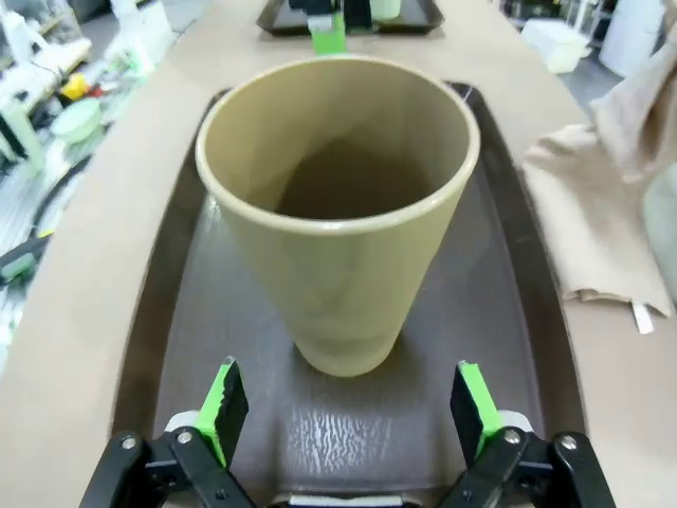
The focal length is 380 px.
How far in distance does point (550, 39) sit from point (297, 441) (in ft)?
8.31

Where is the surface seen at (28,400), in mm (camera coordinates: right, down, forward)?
(-255, 111, 220)

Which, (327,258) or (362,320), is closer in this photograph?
(327,258)

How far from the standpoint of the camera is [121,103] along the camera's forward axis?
2.307ft

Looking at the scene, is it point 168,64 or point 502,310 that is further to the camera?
point 168,64

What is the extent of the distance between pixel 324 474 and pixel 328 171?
0.17 metres

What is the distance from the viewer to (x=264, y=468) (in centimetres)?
20.1

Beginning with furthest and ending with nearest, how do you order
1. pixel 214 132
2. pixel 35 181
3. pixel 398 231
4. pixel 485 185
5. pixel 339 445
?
1. pixel 35 181
2. pixel 485 185
3. pixel 339 445
4. pixel 214 132
5. pixel 398 231

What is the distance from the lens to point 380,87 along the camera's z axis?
141 millimetres

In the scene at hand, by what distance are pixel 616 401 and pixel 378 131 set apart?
23.6 cm

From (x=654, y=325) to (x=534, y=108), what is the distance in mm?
275

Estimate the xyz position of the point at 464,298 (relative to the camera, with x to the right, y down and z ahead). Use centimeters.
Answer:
(8.3, 2.5, 25.5)

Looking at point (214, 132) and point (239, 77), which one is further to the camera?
point (239, 77)

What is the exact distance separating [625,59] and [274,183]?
3.12 meters

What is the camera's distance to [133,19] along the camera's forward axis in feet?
2.10

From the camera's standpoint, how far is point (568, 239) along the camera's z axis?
10.79 inches

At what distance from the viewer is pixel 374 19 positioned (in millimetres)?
522

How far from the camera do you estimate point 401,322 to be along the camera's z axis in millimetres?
181

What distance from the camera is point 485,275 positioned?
0.26 metres

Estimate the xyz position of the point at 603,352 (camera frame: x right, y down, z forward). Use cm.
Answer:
(18.7, 6.5, 22.7)

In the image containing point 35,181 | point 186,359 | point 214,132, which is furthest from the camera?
point 35,181

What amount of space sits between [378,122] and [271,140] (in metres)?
0.04

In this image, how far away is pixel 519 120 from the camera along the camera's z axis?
0.37 metres
